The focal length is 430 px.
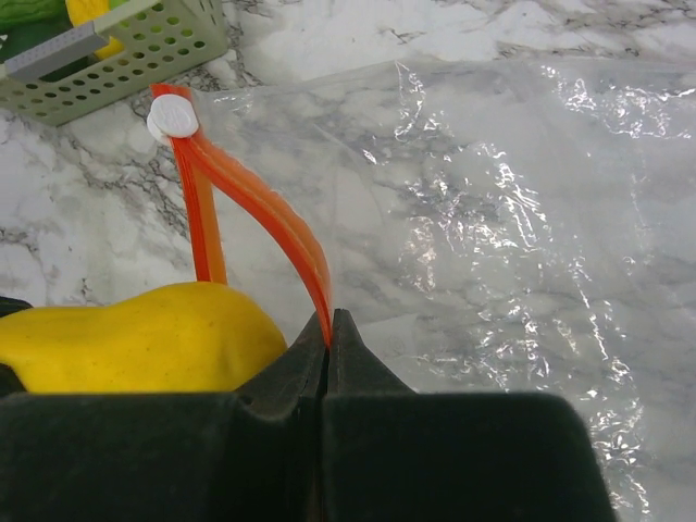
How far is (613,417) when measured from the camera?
0.795 feet

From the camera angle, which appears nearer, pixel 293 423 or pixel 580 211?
pixel 293 423

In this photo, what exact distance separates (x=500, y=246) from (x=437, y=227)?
0.042 metres

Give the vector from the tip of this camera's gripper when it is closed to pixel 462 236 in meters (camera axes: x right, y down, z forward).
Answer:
(0.079, -0.037, 0.129)

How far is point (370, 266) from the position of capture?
0.293 m

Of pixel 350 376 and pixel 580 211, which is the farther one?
pixel 580 211

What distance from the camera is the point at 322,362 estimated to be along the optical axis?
0.097 metres

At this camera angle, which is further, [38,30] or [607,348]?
[38,30]

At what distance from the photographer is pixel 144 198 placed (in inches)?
13.96

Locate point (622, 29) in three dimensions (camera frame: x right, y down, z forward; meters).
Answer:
(0.171, -0.147, 0.265)

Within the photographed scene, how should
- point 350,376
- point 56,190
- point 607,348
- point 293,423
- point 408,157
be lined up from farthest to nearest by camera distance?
point 56,190
point 408,157
point 607,348
point 350,376
point 293,423

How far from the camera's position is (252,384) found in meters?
0.084

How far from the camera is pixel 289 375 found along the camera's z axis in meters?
0.088

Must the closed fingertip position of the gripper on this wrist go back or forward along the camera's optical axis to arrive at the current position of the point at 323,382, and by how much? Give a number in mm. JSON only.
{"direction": "back", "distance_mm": 61}

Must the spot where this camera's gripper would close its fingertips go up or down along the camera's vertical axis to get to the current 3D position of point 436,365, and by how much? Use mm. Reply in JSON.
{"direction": "down", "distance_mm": 46}

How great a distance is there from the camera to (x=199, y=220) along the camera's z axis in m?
0.149

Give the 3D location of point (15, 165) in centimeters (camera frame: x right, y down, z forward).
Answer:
(-31.9, -9.3, 40.2)

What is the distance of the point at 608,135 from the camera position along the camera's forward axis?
0.855 ft

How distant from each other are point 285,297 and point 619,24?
282 mm

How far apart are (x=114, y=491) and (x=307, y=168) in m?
0.299

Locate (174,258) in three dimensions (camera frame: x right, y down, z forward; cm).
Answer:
(-14.0, -0.4, 33.9)

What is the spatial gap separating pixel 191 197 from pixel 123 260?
0.809 feet

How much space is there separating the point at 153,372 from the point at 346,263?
0.196m

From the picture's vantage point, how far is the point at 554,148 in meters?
0.269

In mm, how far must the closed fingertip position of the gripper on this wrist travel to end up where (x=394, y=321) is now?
141

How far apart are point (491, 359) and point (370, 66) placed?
0.221 metres

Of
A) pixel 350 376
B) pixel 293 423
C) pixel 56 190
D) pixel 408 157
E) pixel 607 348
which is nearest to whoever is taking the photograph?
pixel 293 423
